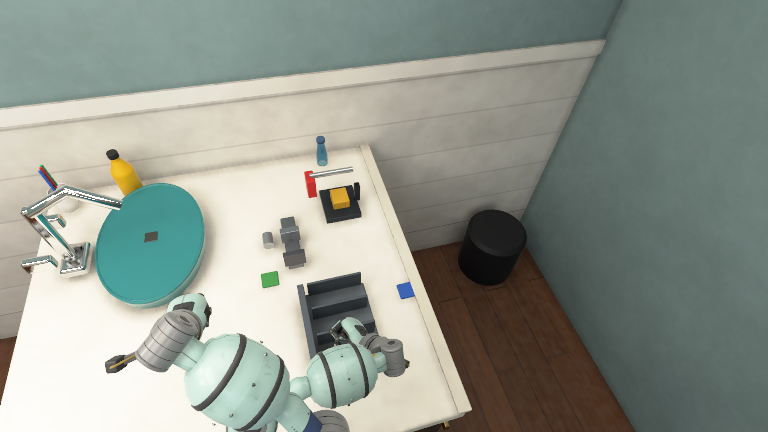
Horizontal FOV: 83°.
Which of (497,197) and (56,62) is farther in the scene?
(497,197)

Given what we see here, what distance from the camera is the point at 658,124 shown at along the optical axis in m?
1.610

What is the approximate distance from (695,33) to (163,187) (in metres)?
1.875

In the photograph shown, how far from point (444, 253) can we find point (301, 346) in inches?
58.06

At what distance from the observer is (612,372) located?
6.958 ft

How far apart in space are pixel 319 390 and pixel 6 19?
4.132 ft

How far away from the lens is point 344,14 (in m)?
1.397

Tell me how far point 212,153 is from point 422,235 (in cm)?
127.3

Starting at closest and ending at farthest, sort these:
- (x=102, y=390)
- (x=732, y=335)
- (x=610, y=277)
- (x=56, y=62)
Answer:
(x=102, y=390), (x=56, y=62), (x=732, y=335), (x=610, y=277)

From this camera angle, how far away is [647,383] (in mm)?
1908

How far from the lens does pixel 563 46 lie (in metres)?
1.735

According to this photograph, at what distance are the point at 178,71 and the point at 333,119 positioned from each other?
562 millimetres

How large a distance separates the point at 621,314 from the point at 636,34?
1190 mm

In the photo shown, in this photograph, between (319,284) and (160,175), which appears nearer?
(319,284)

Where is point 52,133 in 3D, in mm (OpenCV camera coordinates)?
(-1084, -270, 1426)

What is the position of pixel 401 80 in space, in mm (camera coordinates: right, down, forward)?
(66, -514, 1653)

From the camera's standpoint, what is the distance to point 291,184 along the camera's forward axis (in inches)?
66.78

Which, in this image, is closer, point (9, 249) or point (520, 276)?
point (9, 249)

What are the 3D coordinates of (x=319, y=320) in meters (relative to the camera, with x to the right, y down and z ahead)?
(-0.196, 0.318, 1.328)

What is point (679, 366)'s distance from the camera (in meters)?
1.723

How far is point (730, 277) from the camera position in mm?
1451

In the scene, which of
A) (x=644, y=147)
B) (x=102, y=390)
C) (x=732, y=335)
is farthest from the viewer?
(x=644, y=147)

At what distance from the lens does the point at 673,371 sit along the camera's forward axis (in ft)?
5.764
